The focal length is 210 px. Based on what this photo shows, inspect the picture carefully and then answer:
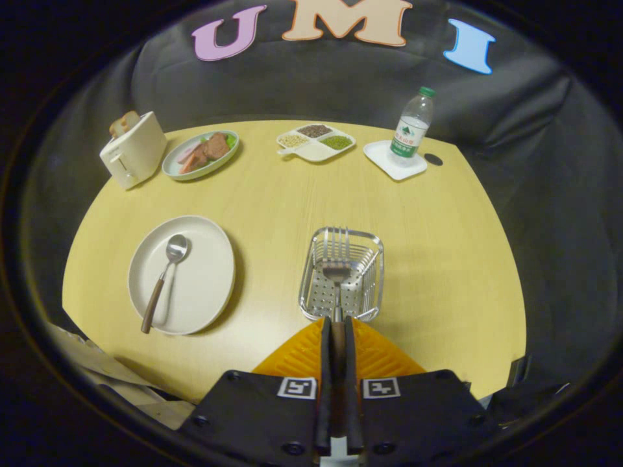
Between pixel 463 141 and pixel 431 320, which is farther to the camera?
pixel 463 141

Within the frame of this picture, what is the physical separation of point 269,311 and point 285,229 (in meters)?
0.155

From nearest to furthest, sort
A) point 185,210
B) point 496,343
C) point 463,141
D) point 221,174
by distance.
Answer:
point 496,343
point 185,210
point 221,174
point 463,141

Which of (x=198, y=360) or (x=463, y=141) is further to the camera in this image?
(x=463, y=141)

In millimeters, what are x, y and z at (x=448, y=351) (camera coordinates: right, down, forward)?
(208, 214, 231)

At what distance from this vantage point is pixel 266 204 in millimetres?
392

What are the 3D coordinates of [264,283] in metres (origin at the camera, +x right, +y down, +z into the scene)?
(-0.074, 0.086, 0.313)

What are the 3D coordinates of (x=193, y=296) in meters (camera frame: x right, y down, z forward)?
(-0.190, 0.109, 0.286)

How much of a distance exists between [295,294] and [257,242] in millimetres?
118

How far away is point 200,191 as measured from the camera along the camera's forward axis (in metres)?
0.416

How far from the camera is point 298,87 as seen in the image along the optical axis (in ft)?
1.714

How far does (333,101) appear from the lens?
552mm

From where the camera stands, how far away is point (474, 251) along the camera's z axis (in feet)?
1.077

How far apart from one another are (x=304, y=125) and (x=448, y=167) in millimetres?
439

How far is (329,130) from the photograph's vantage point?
52.1 centimetres

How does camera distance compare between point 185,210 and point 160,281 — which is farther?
point 185,210

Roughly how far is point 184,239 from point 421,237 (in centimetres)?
42.4

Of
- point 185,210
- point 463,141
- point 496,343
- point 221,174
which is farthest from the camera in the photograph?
point 463,141

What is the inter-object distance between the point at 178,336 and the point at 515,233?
1004mm

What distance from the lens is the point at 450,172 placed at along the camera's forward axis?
0.440 m

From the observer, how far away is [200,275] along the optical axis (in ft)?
1.000

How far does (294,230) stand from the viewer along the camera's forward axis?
0.361 meters

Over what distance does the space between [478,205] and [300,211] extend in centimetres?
41.1
